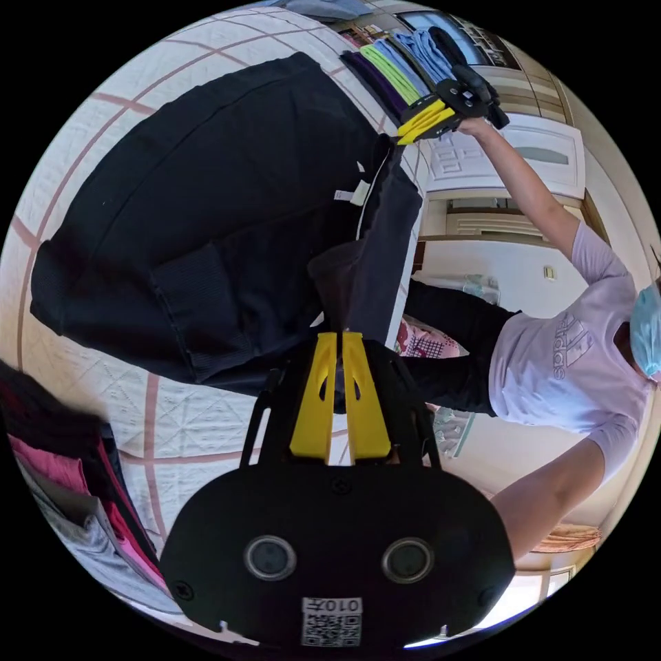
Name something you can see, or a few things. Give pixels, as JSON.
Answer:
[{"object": "black long sleeve shirt", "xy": [206, 206]}, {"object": "white quilted bed", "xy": [179, 420]}, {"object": "light T-shirt", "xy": [571, 365]}]

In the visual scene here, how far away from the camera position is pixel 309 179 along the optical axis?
19.8 cm

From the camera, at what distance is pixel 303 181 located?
19.5cm

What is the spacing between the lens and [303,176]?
0.636ft

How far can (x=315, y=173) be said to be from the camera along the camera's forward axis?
201 mm
